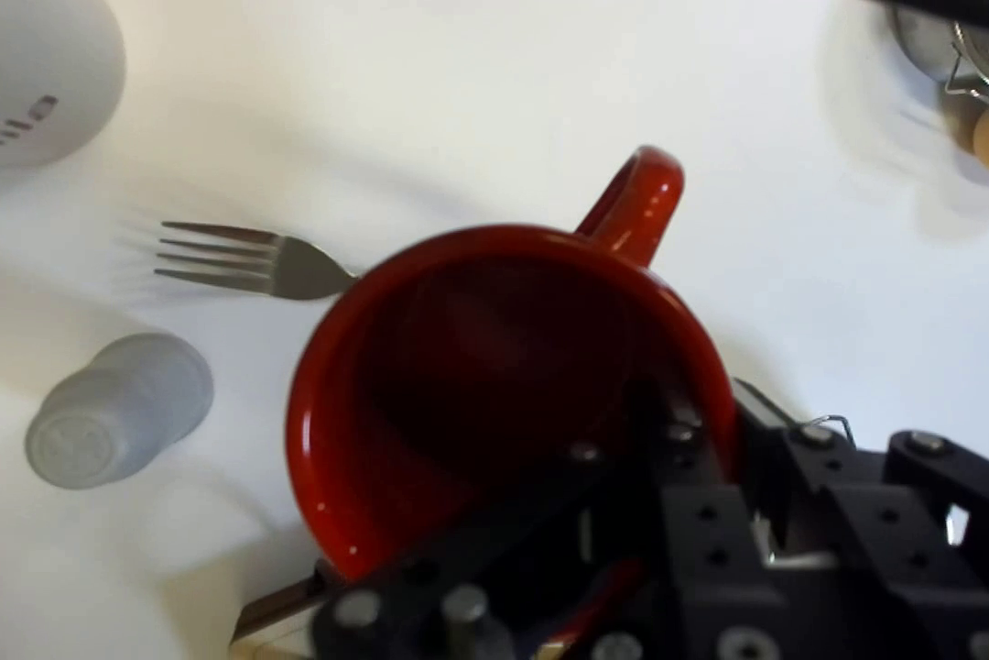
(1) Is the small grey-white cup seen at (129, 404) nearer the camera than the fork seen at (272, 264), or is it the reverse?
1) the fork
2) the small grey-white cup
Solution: 2
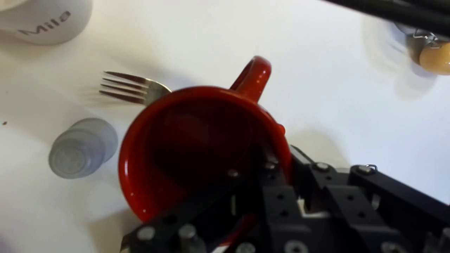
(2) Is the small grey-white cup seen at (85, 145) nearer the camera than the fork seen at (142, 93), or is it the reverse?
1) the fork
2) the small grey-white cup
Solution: 2
